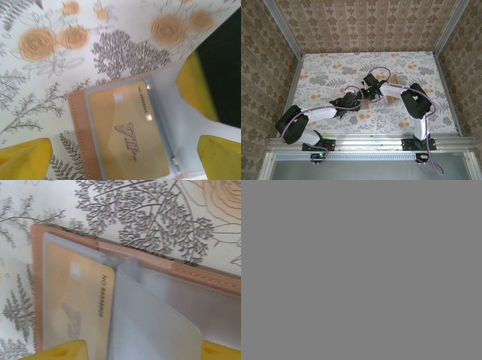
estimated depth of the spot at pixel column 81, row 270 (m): 0.15
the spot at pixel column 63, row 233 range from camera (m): 0.15
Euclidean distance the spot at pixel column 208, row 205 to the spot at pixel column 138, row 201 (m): 0.03
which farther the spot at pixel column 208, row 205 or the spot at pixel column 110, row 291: spot at pixel column 110, row 291
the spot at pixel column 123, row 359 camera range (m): 0.13
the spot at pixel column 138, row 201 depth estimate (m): 0.12
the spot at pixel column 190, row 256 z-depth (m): 0.11
